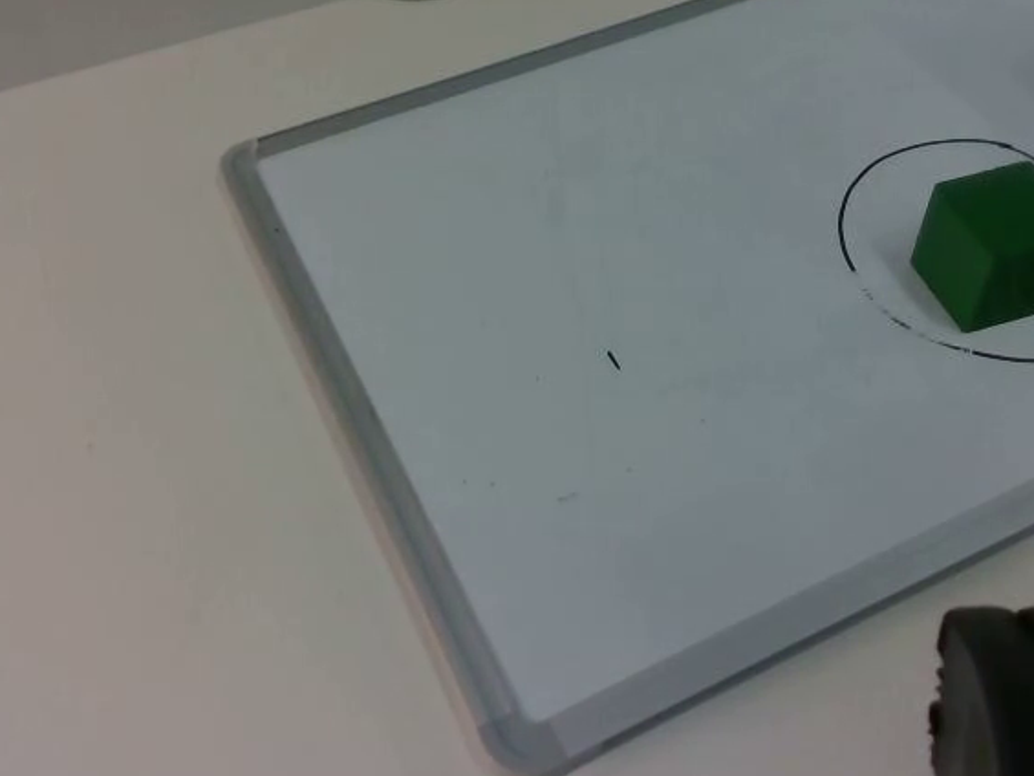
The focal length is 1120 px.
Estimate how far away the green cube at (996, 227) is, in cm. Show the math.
Real size ≈ 6.7 cm
Edges: (982, 172), (1020, 317)
Apparent size = sqrt((1020 - 982)^2 + (317 - 172)^2) = 150 px
Depth = focal length * real size / apparent size = 1120 * 6.7 / 150 = 50.0 cm
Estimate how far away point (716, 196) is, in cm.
57.8
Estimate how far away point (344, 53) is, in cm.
68.4
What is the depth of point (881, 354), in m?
0.505
